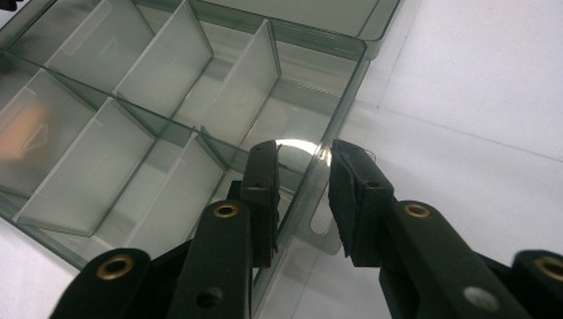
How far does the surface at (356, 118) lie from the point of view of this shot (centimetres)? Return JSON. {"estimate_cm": 15.5}
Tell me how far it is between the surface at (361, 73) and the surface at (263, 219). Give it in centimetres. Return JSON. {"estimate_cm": 8.6}
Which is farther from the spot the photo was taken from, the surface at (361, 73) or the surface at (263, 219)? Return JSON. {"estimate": "surface at (361, 73)"}
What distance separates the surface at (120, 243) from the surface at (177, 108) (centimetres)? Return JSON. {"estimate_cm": 8.1}
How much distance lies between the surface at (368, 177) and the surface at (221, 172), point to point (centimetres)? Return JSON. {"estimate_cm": 8.7}
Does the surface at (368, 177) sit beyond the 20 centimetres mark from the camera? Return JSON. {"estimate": false}
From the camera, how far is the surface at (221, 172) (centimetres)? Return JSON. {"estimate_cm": 14.7}
